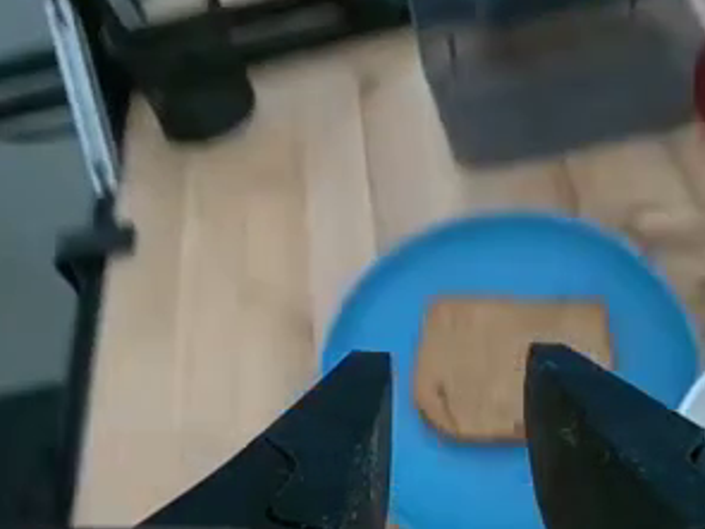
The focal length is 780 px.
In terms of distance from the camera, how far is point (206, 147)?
62.2 centimetres

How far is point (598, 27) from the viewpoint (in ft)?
1.60

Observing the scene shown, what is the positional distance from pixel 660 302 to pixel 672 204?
104 millimetres

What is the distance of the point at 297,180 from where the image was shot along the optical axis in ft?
1.90

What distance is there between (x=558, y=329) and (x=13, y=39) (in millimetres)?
2306

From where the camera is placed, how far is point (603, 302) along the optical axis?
43.0cm

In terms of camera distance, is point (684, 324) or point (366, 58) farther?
point (366, 58)

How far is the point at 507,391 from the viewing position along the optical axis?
414 millimetres

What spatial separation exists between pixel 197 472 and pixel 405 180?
0.787ft

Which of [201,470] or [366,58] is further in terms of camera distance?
[366,58]

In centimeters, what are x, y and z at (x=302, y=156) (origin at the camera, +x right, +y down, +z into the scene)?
(-3.7, -8.2, 59.3)

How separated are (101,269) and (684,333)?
396 millimetres

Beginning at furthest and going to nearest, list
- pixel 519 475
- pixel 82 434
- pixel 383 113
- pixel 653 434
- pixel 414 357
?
1. pixel 383 113
2. pixel 82 434
3. pixel 414 357
4. pixel 519 475
5. pixel 653 434

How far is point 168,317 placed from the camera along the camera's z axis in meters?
0.53

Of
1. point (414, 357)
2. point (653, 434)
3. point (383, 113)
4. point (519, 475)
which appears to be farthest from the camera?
point (383, 113)

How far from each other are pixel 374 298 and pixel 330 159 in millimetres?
165

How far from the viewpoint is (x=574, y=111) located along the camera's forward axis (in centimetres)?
50.8

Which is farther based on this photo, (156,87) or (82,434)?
(156,87)

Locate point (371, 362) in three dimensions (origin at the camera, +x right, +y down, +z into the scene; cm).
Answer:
(0.3, 1.2, 10.0)

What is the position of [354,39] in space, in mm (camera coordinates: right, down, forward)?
(3, -192, 658)

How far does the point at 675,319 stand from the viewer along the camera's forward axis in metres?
0.40

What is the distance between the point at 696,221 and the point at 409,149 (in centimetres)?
20.7

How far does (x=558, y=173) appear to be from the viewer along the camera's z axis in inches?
20.71
